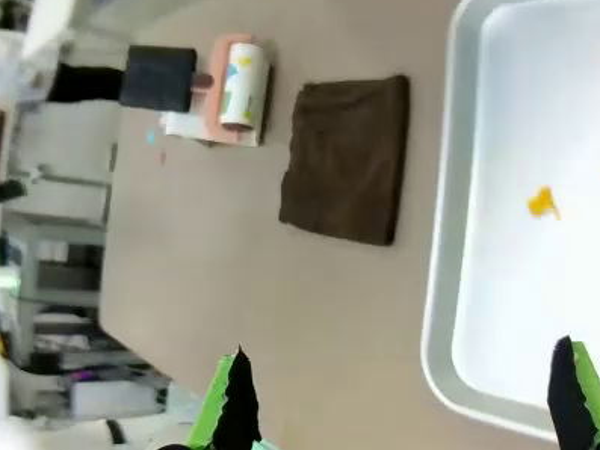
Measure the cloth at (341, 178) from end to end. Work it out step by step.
Physical size ≈ 16.0 cm
Opposite edges: (334, 237), (355, 81)
Size in the image = √((355 - 334)² + (237 - 81)²) = 157 px
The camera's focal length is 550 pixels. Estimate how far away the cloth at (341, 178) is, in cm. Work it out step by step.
Depth = focal length · physical size / size in the image = 550 · 16.0 / 157 = 56.1 cm
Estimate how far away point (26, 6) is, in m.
4.381
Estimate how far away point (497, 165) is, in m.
0.427
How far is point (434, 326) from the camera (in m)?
0.427
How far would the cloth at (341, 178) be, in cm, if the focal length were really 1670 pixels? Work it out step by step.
Depth = focal length · physical size / size in the image = 1670 · 16.0 / 157 = 170.2 cm
